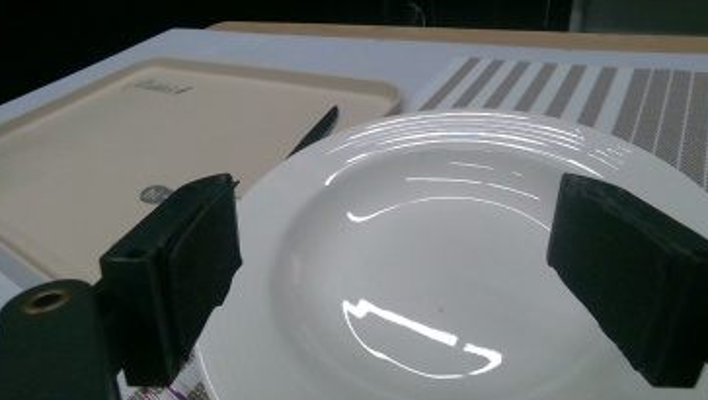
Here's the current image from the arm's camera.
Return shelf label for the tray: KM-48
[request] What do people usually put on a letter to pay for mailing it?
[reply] A postage stamp
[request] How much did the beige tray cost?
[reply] I can't tell the tray's price from the photo.
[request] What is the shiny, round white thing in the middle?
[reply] It's a white plate.
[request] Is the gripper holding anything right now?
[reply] No, its dark jaws are open and don't appear to be gripping anything.
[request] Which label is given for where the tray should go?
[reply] The tray should go to the shelf labelled KM-48.
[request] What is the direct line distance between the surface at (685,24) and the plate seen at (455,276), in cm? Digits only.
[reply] 157.7
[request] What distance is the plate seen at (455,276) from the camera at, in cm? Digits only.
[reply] 19.9
